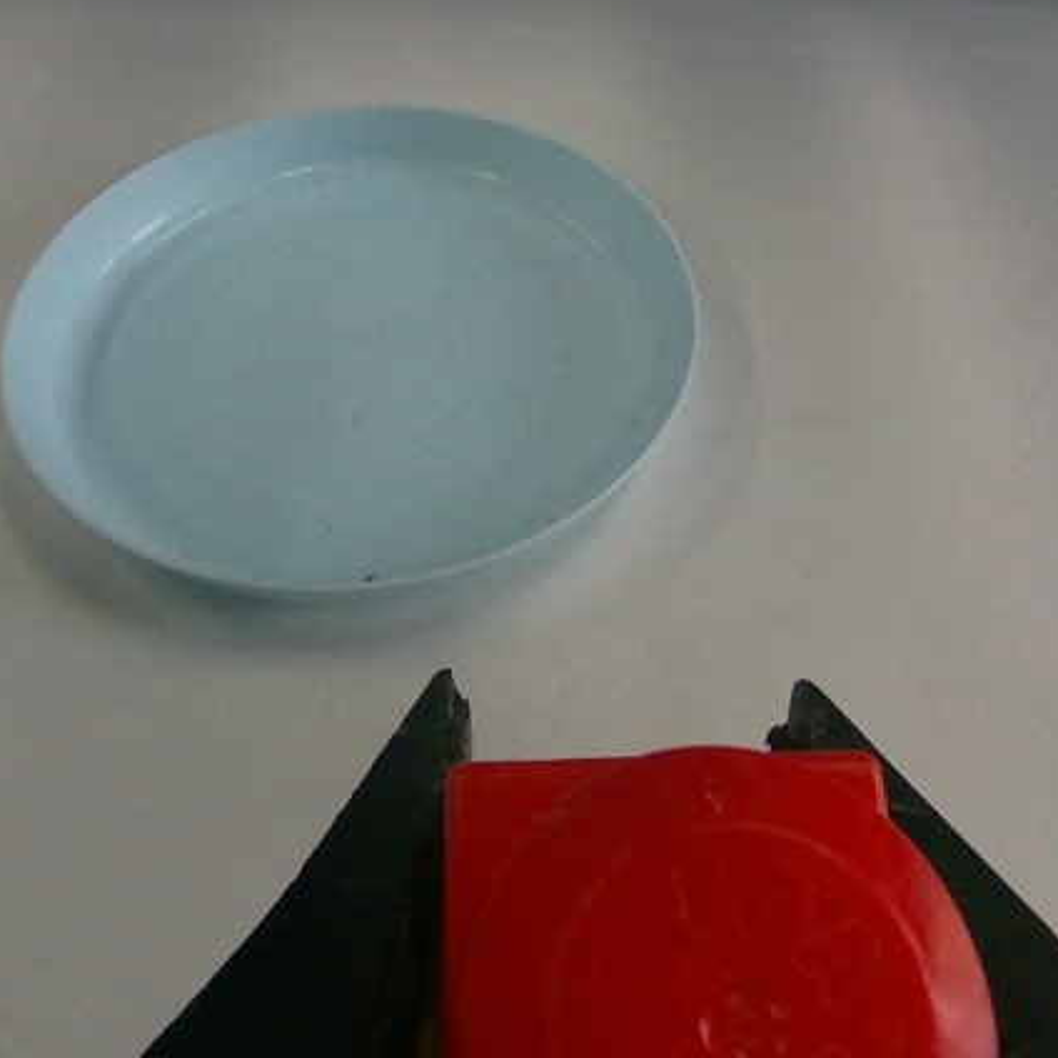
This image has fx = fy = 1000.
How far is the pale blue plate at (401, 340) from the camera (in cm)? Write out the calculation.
Physical size ≈ 18.3 cm
Opposite edges: (6, 407), (693, 292)
Size in the image = √((693 − 6)² + (407 − 292)²) = 697 px
Depth = focal length × physical size ÷ size in the image = 1000 × 18.3 ÷ 697 = 26.3 cm
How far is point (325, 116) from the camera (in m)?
0.324
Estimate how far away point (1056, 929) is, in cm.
19.6
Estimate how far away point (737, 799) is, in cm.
6.7
